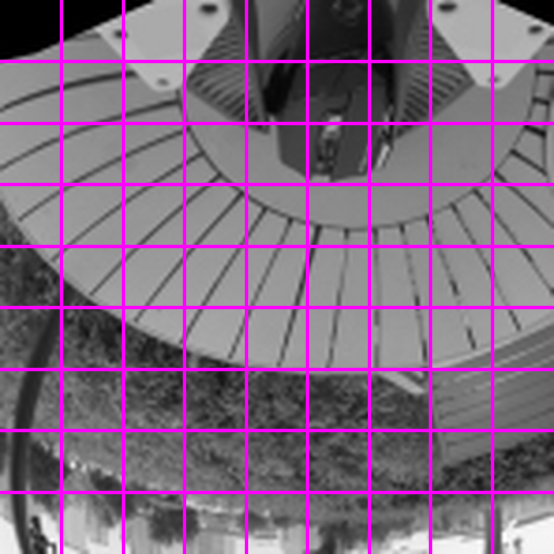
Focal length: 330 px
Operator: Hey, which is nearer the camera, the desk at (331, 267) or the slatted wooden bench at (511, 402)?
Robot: desk
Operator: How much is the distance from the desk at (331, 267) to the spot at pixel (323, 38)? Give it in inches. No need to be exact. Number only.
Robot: 9
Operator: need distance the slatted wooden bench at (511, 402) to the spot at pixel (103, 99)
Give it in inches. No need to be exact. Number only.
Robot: 40
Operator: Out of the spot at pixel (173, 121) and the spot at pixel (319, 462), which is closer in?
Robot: spot at pixel (173, 121)
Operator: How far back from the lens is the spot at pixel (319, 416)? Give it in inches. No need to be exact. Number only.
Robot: 78
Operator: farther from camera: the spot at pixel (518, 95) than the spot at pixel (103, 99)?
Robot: no
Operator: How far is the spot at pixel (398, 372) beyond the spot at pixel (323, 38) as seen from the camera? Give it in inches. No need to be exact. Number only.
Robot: 26
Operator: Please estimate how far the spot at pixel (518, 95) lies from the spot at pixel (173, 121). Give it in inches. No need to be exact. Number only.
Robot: 10
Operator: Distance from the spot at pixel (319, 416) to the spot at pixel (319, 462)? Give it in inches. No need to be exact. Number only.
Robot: 20
